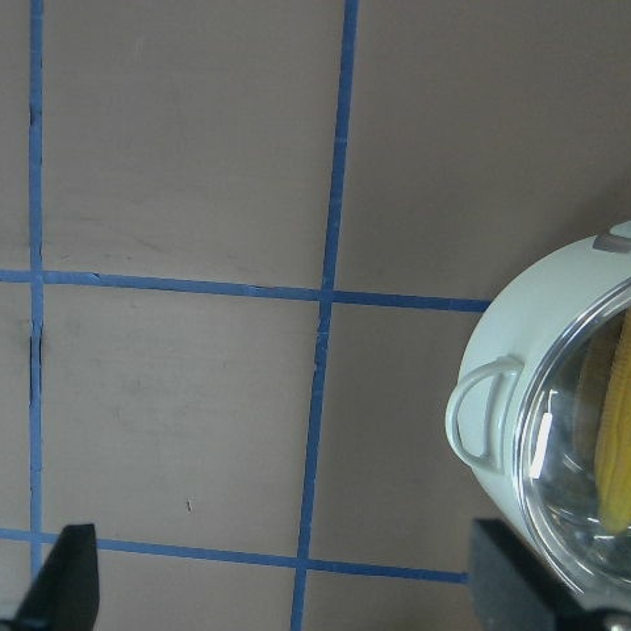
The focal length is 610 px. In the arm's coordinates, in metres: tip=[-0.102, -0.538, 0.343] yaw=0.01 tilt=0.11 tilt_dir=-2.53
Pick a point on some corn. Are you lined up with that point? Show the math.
Corn: pixel (623, 433)
Spot straight below the gripper: (283, 318)
Offset right in the image: about 0.234 m
Offset up in the image: about -0.068 m
Image right, in the arm's axes = (cos(yaw), sin(yaw)) = (cos(0.01), sin(0.01)) = (1.000, 0.010)
Image up, in the arm's axes = (-sin(yaw), cos(yaw)) = (-0.010, 1.000)
Move = offset right * image right + offset up * image up = 0.234 * (1.000, 0.010) + (-0.068) * (-0.010, 1.000) = (0.235, -0.066) m
New position = tip + move = (-0.102, -0.538) + (0.235, -0.066) = (0.133, -0.604) m
Distance to move = sqrt(0.235^2 + (-0.066)^2) = 0.244 m
Lined up (within 0.02 m)? 0.244 >= 0.02, so no
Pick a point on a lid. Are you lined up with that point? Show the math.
Lid: pixel (583, 441)
Spot straight below the gripper: (283, 318)
Offset right in the image: about 0.217 m
Offset up in the image: about -0.081 m
Image right, in the arm's axes = (cos(yaw), sin(yaw)) = (cos(0.01), sin(0.01)) = (1.000, 0.010)
Image up, in the arm's axes = (-sin(yaw), cos(yaw)) = (-0.010, 1.000)
Move = offset right * image right + offset up * image up = 0.217 * (1.000, 0.010) + (-0.081) * (-0.010, 1.000) = (0.218, -0.079) m
New position = tip + move = (-0.102, -0.538) + (0.218, -0.079) = (0.116, -0.617) m
Distance to move = sqrt(0.218^2 + (-0.079)^2) = 0.232 m
Lined up (within 0.02 m)? 0.232 >= 0.02, so no
